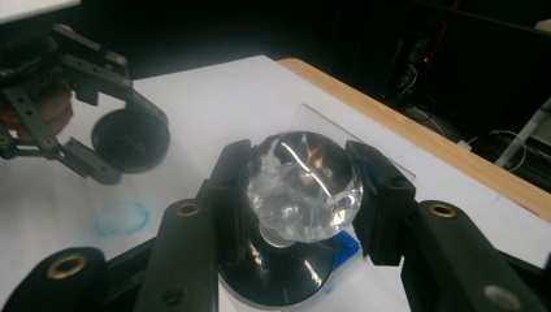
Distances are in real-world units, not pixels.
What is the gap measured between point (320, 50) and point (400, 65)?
0.61 m

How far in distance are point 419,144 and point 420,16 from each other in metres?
1.54

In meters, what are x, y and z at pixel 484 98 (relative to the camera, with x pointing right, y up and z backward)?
(1.160, 0.319, -1.554)

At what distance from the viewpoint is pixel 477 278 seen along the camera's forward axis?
50 millimetres

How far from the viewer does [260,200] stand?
0.285ft

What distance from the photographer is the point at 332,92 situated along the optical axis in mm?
573

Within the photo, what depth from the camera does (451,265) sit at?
2.07 inches

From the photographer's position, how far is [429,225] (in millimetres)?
64

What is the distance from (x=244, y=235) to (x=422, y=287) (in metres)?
0.05

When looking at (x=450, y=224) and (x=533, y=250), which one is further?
(x=533, y=250)

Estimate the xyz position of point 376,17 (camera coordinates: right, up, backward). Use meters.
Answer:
(0.516, 0.704, -1.431)

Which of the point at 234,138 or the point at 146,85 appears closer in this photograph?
the point at 234,138

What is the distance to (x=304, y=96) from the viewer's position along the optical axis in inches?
20.22

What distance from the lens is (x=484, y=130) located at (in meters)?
1.58

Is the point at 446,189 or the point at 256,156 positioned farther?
the point at 446,189

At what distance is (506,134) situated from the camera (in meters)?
1.47

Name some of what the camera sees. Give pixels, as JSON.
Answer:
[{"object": "clear stamp knob", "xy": [306, 186]}]

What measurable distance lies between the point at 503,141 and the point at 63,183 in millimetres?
1869
